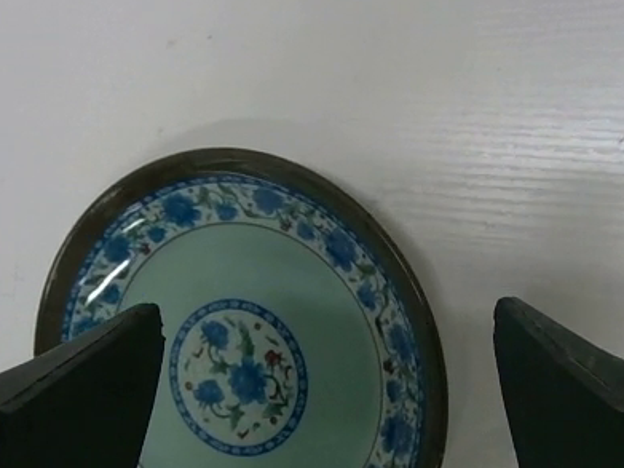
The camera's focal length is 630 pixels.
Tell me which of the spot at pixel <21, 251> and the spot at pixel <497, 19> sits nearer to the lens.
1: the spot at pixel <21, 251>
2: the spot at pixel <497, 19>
2
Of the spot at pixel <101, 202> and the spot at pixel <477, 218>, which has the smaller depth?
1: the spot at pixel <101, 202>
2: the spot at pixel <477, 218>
2
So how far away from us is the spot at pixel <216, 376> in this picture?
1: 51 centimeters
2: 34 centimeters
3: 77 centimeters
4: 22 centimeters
4
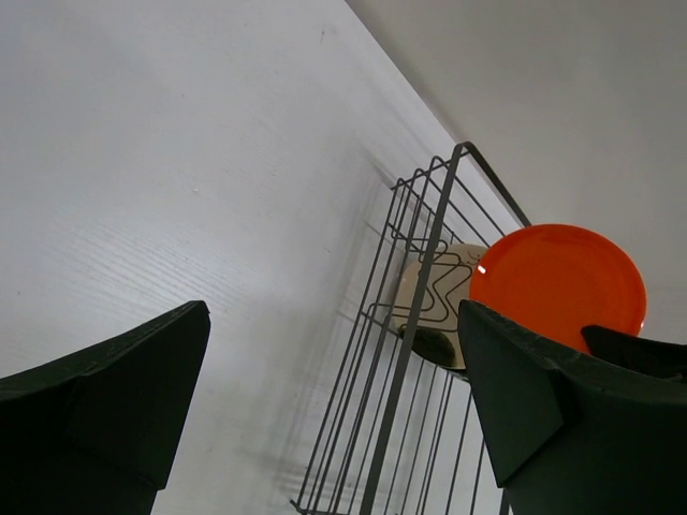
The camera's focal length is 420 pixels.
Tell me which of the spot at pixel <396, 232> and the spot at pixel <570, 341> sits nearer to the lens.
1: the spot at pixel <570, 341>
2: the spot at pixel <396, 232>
1
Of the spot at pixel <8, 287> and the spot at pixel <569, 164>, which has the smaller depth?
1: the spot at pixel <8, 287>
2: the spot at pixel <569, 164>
1
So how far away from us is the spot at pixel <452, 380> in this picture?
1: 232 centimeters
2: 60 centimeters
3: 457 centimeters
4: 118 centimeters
2
